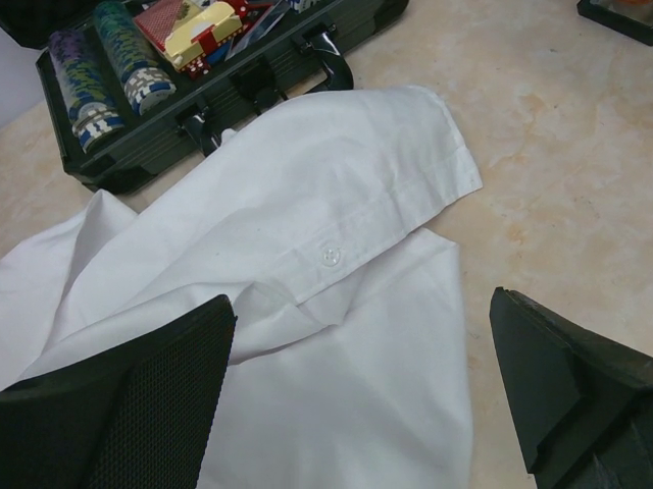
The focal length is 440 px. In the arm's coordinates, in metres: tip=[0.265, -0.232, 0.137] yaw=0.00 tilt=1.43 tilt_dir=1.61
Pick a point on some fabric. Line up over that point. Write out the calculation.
Fabric: at (283, 229)
Spot straight below the gripper: (415, 379)
Gap right in the picture ~ -0.061 m
Gap up in the picture ~ 0.073 m
Picture right, in the arm's axes = (cos(yaw), sin(yaw)) = (cos(0.00), sin(0.00)) = (1.000, 0.000)
Picture up, in the arm's axes = (-sin(yaw), cos(yaw)) = (0.000, 1.000)
Move = gap right * picture right + gap up * picture up = -0.061 * (1.000, 0.000) + 0.073 * (0.000, 1.000) = (-0.061, 0.073) m
New position = tip + move = (0.265, -0.232) + (-0.061, 0.073) = (0.204, -0.159) m
Distance to move = sqrt((-0.061)**2 + 0.073**2) = 0.095 m
Lined up before the move (within 0.02 m)? 0.095 >= 0.02, so no
